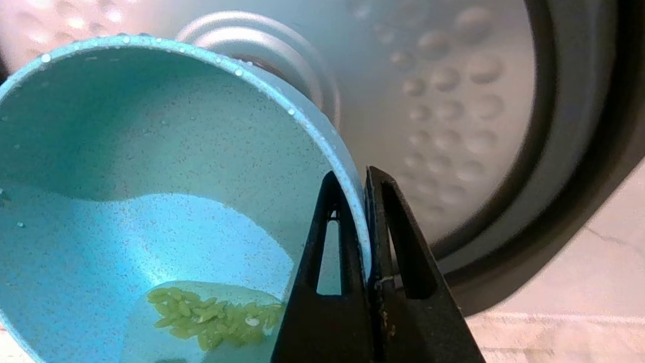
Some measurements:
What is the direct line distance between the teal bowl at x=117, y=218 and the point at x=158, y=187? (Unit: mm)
20 mm.

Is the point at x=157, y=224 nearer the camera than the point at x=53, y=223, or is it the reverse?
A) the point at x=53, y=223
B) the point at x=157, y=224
A)

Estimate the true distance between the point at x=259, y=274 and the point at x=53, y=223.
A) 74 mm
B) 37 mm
A)

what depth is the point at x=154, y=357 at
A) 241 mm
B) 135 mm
B)

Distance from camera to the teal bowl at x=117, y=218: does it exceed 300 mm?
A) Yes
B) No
B)

